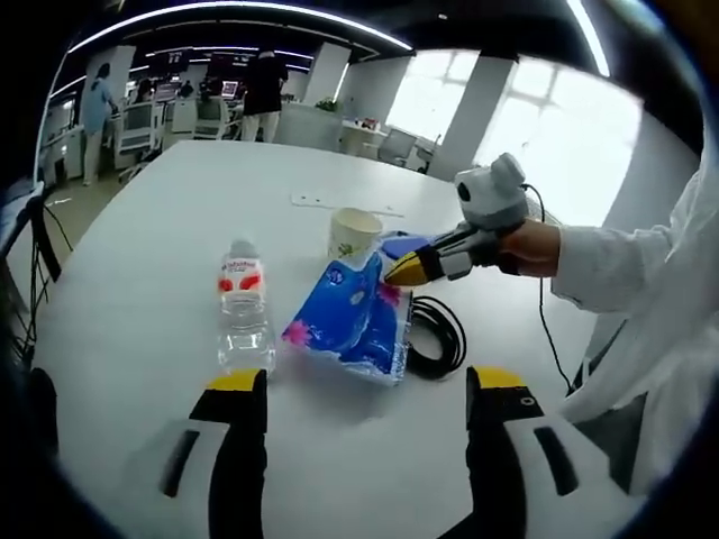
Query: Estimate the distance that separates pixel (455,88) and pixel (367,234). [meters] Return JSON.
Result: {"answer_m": 3.78}
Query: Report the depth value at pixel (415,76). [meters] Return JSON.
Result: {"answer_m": 3.28}
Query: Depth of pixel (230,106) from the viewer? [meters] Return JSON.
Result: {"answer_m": 2.09}
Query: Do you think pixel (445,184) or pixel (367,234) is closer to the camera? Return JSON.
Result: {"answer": "pixel (367,234)"}
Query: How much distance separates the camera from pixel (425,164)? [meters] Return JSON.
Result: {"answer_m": 3.04}
